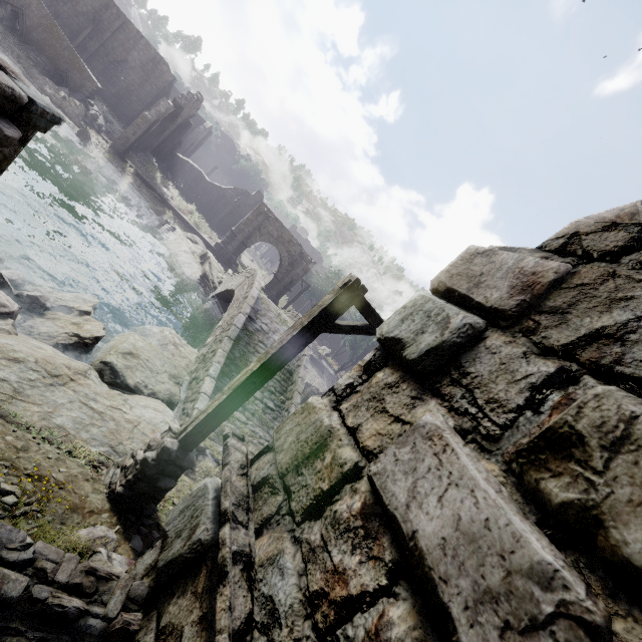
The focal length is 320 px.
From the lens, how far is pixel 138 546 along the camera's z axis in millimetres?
4145

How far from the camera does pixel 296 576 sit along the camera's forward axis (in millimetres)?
1793

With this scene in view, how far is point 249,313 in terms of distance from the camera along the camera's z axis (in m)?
14.2

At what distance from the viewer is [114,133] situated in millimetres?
26625

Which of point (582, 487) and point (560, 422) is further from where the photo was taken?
point (560, 422)

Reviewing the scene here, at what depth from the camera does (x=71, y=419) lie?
18.3 ft

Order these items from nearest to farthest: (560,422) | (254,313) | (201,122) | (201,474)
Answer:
(560,422) → (201,474) → (254,313) → (201,122)

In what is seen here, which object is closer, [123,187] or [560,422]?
[560,422]

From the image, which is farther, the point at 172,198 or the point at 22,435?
the point at 172,198

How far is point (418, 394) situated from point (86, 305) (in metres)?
10.3

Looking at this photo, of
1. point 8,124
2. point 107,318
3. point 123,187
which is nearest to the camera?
point 8,124

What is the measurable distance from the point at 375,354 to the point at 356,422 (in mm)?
625

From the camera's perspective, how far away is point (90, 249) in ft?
49.9

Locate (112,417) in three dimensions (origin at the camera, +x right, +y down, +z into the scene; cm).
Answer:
(-405, 188, 625)

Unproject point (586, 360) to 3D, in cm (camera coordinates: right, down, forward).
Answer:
(130, 19, 157)

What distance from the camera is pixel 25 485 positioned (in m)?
3.58

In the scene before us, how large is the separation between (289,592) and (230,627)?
0.32 meters

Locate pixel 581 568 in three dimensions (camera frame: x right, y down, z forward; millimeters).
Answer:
(907, 861, 1118)

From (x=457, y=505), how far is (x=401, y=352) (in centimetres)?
109

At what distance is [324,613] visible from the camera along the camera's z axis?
1565 millimetres

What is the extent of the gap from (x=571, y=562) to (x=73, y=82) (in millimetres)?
34736

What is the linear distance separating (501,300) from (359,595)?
6.09 feet

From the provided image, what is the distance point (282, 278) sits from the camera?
102 ft
